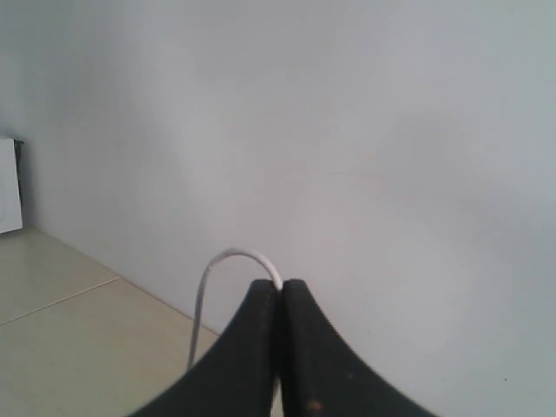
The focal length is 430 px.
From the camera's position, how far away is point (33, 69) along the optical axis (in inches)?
40.97

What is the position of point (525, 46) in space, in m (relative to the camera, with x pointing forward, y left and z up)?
(0.412, -0.237, 0.139)

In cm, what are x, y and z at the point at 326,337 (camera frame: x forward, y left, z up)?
(8.6, -1.0, -2.9)

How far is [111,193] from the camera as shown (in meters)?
0.955

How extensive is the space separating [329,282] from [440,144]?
26.1 cm

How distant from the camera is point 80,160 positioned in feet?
3.300

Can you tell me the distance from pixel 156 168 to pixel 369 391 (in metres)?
0.804

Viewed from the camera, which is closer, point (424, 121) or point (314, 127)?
point (424, 121)

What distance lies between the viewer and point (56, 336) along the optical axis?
0.808 meters

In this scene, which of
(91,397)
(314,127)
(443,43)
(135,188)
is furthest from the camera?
(135,188)

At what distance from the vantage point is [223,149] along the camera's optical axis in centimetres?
70.4

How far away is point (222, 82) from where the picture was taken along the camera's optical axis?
0.667 meters

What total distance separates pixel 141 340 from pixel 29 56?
72.7 cm

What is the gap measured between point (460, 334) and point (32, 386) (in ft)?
2.110

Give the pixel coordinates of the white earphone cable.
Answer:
[201,287]

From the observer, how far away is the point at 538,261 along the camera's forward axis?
0.450m

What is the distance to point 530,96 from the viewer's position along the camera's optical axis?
42.0 cm

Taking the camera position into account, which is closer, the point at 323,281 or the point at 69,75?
the point at 323,281
